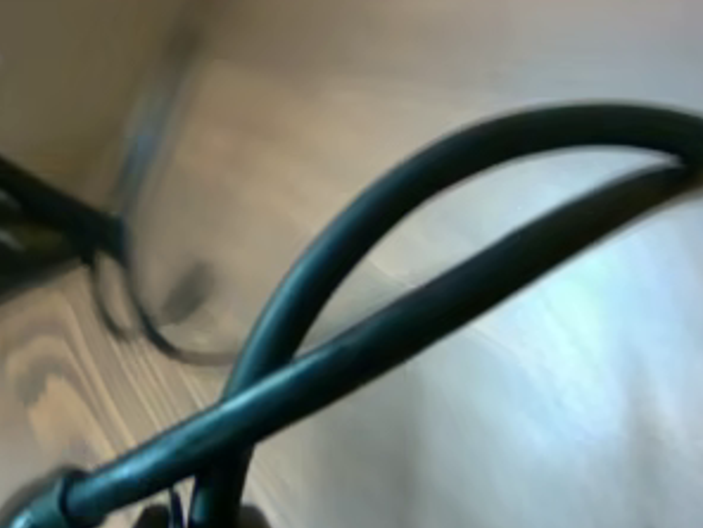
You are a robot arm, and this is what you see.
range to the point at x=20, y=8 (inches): 28.4
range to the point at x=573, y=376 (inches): 14.8
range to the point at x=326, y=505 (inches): 16.7
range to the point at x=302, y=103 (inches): 24.1
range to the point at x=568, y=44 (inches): 18.6
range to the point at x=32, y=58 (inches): 29.3
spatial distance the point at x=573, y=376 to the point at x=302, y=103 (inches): 12.8
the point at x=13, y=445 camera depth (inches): 25.8
